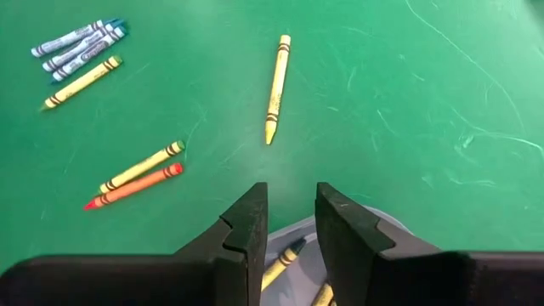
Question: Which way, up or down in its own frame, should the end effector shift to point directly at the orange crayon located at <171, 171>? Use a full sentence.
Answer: For pointing at the orange crayon located at <171, 171>, the required vertical shift in the gripper's own frame is down.

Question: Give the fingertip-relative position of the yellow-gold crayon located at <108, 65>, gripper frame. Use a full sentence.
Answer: For the jaws to reach the yellow-gold crayon located at <108, 65>, they need to travel 6.3 inches left, 1.6 inches up and 6.6 inches forward.

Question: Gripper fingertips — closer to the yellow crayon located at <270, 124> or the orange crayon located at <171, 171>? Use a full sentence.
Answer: Of the two candidates, the yellow crayon located at <270, 124> and the orange crayon located at <171, 171>, the one nearest the TCP is the yellow crayon.

